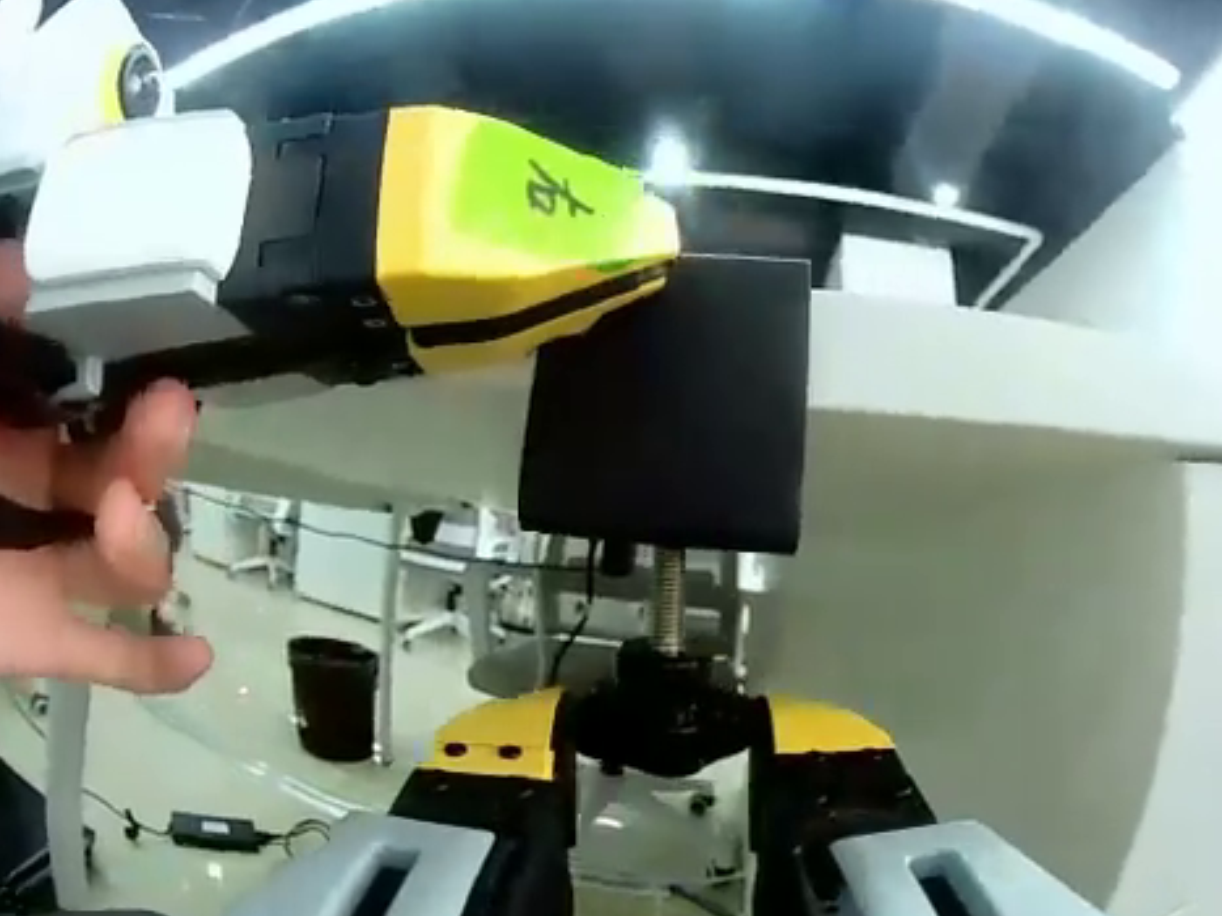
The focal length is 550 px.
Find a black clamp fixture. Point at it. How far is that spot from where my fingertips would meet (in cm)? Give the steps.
Where the fingertips would meet: pixel (715, 654), depth ≈ 12.8 cm
Black clamp fixture: pixel (665, 406), depth ≈ 9.3 cm
Ahead = object depth - fingertip depth = 9.3 - 12.8 = -3.5 cm
Right of the fingertips ≈ -1.2 cm
Down from the fingertips ≈ -5.9 cm
Straight-line distance = √(ahead² + right² + down²) = √((-3.5)² + (-1.2)² + (-5.9)²) = 7.0 cm
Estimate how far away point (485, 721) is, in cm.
8.5
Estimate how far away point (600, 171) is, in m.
0.076
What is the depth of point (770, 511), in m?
0.089
